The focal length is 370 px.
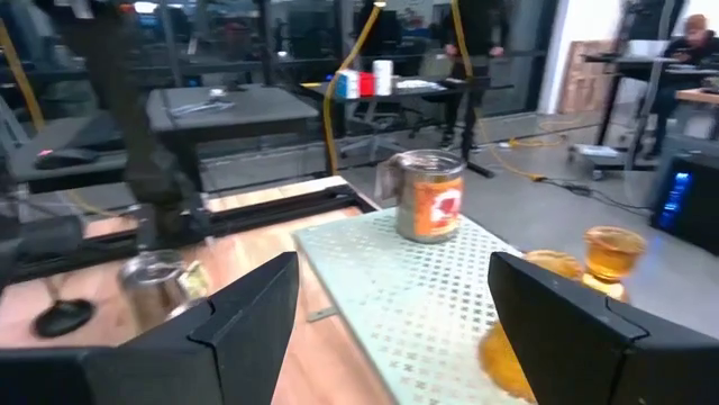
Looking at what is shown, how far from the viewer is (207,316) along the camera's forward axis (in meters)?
0.07

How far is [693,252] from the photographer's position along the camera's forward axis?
2.12m

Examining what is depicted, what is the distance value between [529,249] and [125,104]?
2.13 m

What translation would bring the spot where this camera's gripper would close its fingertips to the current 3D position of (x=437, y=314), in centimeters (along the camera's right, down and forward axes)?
(5.2, 8.0, 21.3)

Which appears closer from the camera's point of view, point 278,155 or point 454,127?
point 278,155

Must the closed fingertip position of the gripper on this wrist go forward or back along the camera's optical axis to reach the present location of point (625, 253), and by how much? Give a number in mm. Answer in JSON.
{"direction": "forward", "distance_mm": 145}

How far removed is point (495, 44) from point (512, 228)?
148.8 centimetres

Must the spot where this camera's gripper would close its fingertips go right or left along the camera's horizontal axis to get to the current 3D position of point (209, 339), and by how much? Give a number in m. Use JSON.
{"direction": "left", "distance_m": 0.036}

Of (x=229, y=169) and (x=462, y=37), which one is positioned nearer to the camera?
(x=462, y=37)

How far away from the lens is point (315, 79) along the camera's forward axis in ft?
12.20

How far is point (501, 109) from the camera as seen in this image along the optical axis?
197.46 inches

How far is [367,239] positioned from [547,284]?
0.36 meters

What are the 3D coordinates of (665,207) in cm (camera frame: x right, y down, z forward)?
(191.6, 3.2, 231.3)

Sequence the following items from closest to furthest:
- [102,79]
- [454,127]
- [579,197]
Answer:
[102,79]
[579,197]
[454,127]

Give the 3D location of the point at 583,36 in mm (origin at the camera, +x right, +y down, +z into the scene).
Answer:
(2747, -2104, 4576)

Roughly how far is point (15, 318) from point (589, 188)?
3.31m

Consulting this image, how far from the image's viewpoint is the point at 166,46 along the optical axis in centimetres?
314.3

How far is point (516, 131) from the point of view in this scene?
14.648 feet

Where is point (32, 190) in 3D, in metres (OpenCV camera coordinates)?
(-0.783, -0.028, 0.842)

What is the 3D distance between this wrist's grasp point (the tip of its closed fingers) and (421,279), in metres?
0.27

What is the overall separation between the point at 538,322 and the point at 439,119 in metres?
4.38

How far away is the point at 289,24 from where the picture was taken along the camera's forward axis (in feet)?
11.55

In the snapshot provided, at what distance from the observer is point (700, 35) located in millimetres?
2654

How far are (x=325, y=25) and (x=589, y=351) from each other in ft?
13.06

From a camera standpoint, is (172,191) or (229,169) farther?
(229,169)

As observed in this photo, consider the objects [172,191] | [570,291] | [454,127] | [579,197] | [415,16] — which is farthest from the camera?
[454,127]

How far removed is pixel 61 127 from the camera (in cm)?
109.7
